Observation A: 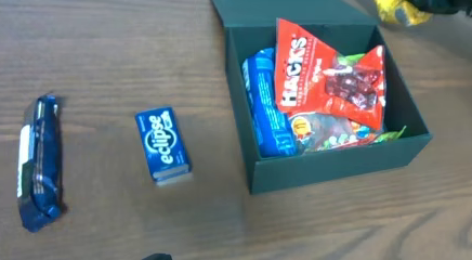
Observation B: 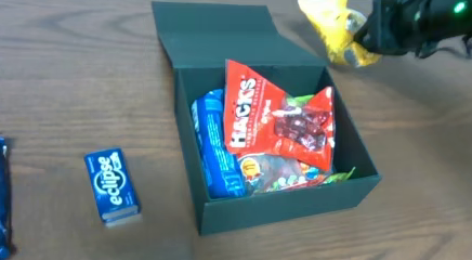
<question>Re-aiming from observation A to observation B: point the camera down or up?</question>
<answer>Up</answer>
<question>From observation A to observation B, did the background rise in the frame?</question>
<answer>No</answer>
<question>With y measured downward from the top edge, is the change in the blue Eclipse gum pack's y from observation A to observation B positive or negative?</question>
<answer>Positive</answer>
